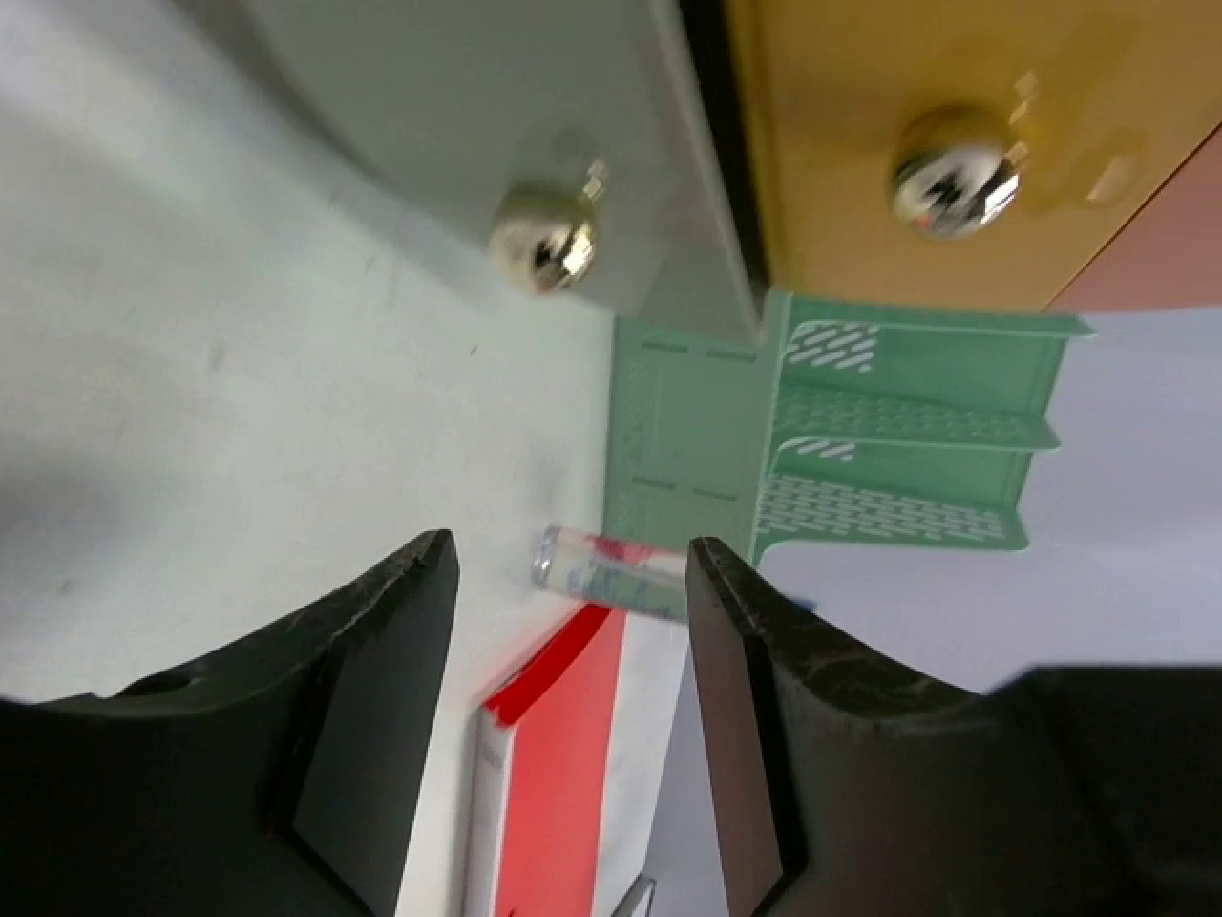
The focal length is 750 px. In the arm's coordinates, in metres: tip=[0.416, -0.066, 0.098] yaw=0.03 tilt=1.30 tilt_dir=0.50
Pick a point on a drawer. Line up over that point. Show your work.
Drawer: at (1096, 94)
Going straight down, the gripper lands at: (248, 496)
Error right in the picture ≈ 0.037 m
Error up in the picture ≈ 0.082 m
Picture right, in the arm's axes = (cos(yaw), sin(yaw)) = (cos(0.03), sin(0.03)) = (1.000, 0.030)
Picture up, in the arm's axes = (-sin(yaw), cos(yaw)) = (-0.030, 1.000)
Move = error right * picture right + error up * picture up = 0.037 * (1.000, 0.030) + 0.082 * (-0.030, 1.000) = (0.035, 0.083) m
New position = tip + move = (0.416, -0.066) + (0.035, 0.083) = (0.451, 0.017) m
Length of the move = sqrt(0.035^2 + 0.083^2) = 0.090 m
Lined up before moving (within 0.02 m)? 0.090 >= 0.02, so no
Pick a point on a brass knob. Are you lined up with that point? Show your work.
Brass knob: at (545, 237)
Going straight down, the gripper lands at: (248, 496)
Error right in the picture ≈ 0.025 m
Error up in the picture ≈ 0.056 m
Picture right, in the arm's axes = (cos(yaw), sin(yaw)) = (cos(0.03), sin(0.03)) = (1.000, 0.030)
Picture up, in the arm's axes = (-sin(yaw), cos(yaw)) = (-0.030, 1.000)
Move = error right * picture right + error up * picture up = 0.025 * (1.000, 0.030) + 0.056 * (-0.030, 1.000) = (0.023, 0.057) m
New position = tip + move = (0.416, -0.066) + (0.023, 0.057) = (0.439, -0.009) m
Length of the move = sqrt(0.023^2 + 0.057^2) = 0.061 m
Lined up (within 0.02 m)? 0.061 >= 0.02, so no
